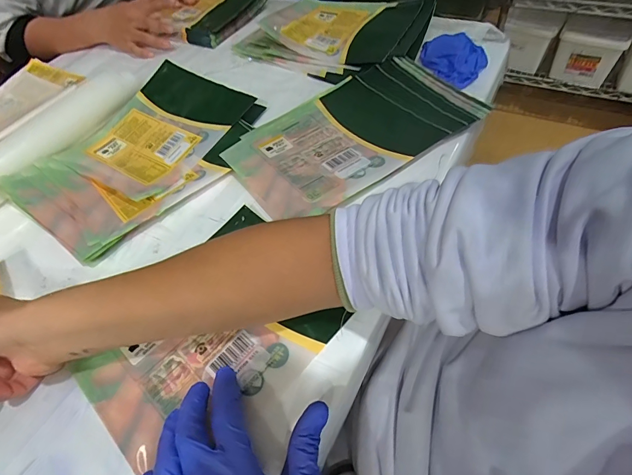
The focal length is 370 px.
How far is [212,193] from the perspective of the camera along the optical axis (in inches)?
17.49

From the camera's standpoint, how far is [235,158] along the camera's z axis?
0.461 meters

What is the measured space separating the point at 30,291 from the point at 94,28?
1.767 ft

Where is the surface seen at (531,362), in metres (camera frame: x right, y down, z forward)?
(0.123, 0.071, 0.212)

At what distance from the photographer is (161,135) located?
51.5cm

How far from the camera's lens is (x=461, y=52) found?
518 mm

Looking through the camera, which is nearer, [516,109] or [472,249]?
[472,249]

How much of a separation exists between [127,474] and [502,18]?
1484mm

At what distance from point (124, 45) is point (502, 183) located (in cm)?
74.9

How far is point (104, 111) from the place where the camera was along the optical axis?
534 mm

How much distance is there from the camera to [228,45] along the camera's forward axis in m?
0.651

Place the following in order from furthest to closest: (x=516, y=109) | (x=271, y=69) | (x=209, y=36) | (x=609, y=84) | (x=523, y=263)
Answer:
(x=516, y=109)
(x=609, y=84)
(x=209, y=36)
(x=271, y=69)
(x=523, y=263)

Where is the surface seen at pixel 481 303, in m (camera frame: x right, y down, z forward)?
(0.096, 0.039, 0.216)

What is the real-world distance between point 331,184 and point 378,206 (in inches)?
6.05

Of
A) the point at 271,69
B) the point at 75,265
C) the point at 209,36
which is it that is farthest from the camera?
the point at 209,36

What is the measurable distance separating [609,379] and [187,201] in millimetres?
409

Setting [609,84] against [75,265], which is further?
[609,84]

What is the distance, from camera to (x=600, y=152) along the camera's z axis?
0.190 metres

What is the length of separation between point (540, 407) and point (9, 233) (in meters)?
0.567

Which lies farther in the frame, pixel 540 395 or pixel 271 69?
pixel 271 69

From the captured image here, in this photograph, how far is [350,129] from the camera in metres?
0.474

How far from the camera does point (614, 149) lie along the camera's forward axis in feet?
0.614

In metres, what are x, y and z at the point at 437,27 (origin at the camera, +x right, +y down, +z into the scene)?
(0.202, -0.348, 0.617)
